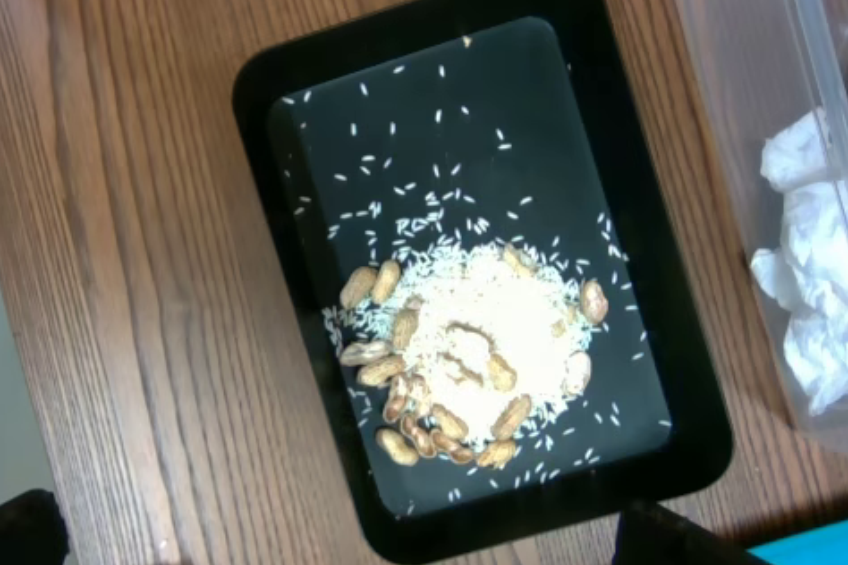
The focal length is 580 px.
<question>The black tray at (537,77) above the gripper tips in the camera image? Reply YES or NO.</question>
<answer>YES</answer>
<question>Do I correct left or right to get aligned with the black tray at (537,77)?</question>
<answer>Right</answer>
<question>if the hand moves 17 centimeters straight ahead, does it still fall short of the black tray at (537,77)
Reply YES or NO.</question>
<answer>YES</answer>
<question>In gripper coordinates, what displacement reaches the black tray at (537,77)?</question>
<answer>10.8 centimeters right / 5.1 centimeters up / 27.2 centimeters forward</answer>
